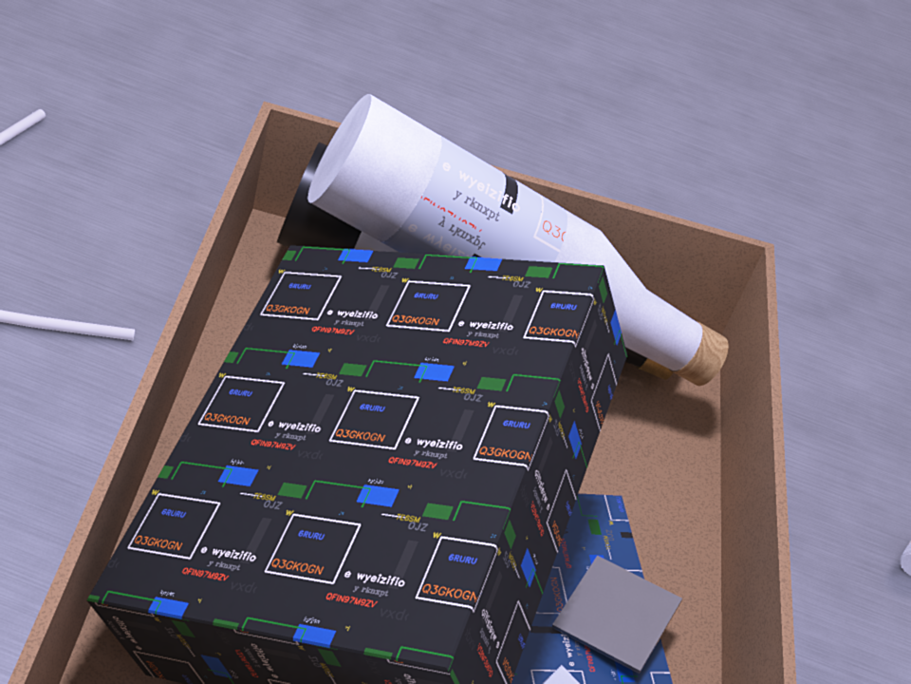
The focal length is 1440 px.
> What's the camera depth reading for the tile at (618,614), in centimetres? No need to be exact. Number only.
67
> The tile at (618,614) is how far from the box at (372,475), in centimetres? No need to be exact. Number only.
16
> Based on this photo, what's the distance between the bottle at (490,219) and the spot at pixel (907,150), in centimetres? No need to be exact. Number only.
51
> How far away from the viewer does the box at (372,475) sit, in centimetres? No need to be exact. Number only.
57
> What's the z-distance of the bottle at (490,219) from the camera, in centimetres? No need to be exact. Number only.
69
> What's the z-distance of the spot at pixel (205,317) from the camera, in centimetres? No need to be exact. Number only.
76
